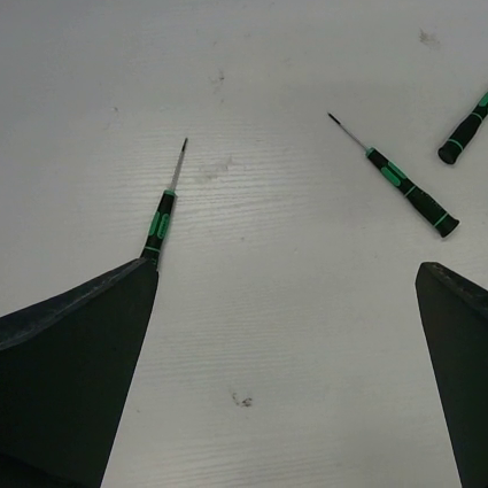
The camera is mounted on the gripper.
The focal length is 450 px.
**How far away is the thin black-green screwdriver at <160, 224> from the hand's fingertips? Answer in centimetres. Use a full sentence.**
From the end effector fingertips to the thin black-green screwdriver at <160, 224> it is 23.7 centimetres.

